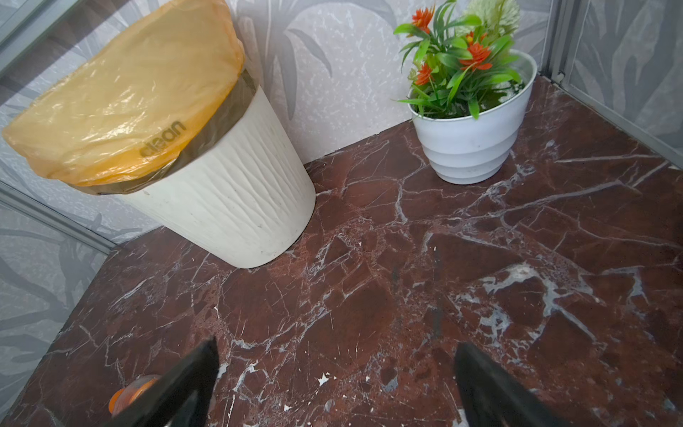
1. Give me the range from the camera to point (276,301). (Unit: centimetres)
35.7 cm
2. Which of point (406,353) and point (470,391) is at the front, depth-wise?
point (470,391)
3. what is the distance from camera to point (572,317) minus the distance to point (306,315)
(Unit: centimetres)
-11.1 cm
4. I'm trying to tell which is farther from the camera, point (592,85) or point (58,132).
point (592,85)
